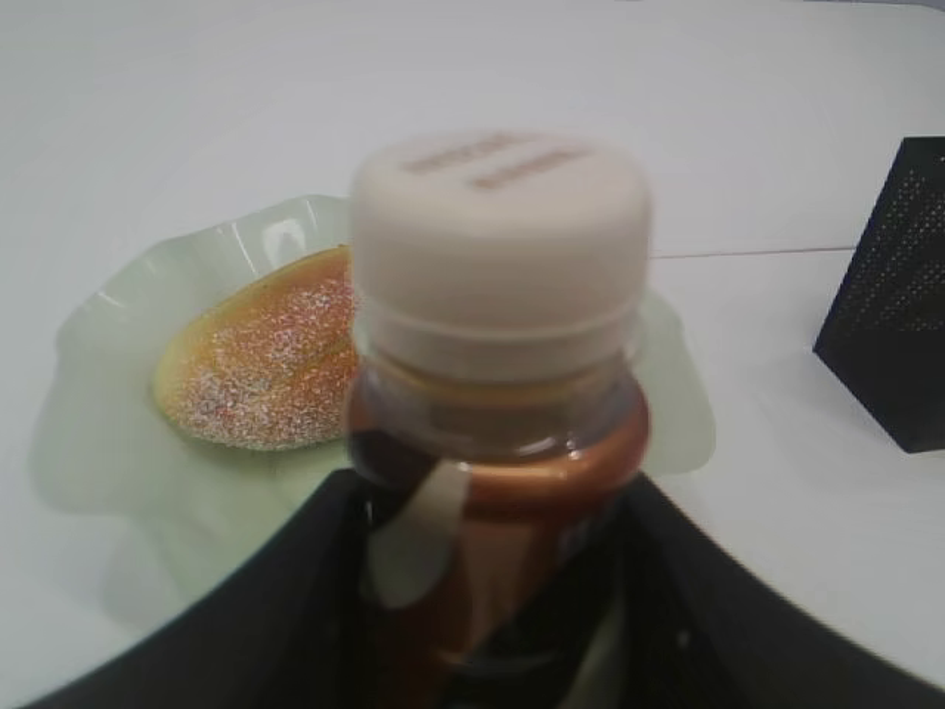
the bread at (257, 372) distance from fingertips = 14.6 centimetres
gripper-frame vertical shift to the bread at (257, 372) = Down 2.8 centimetres
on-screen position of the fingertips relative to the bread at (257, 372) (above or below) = Below
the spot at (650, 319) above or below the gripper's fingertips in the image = Above
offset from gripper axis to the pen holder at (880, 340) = Right 17.1 centimetres / down 4.4 centimetres
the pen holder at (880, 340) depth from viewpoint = 31.5 centimetres
